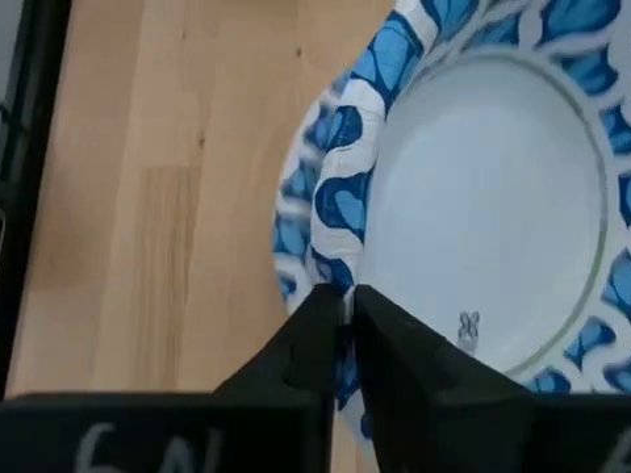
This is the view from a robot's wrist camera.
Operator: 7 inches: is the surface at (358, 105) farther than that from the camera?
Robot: no
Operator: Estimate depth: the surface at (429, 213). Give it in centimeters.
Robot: 15.8 centimeters
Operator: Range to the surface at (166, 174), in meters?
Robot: 0.234 meters
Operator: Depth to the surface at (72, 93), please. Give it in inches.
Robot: 9.6 inches
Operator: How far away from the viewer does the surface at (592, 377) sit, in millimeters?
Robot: 165 millimeters
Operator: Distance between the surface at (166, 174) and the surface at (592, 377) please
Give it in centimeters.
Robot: 21.9 centimeters
